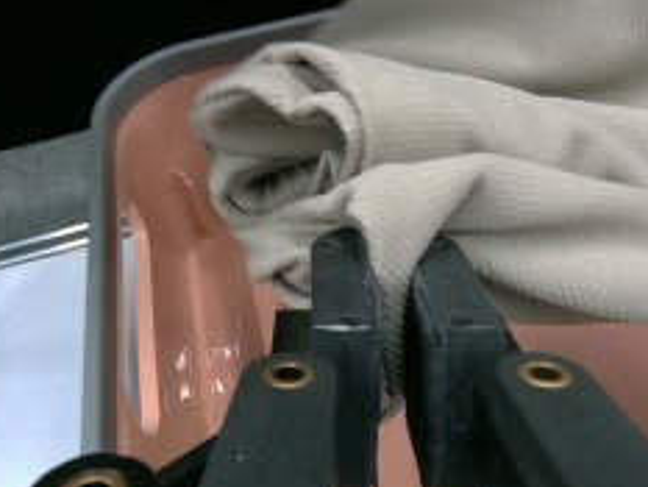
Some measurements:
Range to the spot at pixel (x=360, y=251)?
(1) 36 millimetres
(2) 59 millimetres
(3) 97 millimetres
(3) 97 millimetres
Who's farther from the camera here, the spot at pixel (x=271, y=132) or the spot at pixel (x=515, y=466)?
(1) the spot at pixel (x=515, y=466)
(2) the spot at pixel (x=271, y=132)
(2) the spot at pixel (x=271, y=132)
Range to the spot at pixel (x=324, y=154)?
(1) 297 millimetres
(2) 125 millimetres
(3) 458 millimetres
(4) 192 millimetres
(2) 125 millimetres
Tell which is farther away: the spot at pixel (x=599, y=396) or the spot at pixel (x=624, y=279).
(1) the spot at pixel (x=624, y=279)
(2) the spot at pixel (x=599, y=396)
(1) the spot at pixel (x=624, y=279)
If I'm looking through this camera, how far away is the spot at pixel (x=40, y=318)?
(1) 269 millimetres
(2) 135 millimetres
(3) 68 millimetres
(1) 269 millimetres
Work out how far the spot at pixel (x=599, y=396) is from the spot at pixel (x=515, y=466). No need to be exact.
13 millimetres.
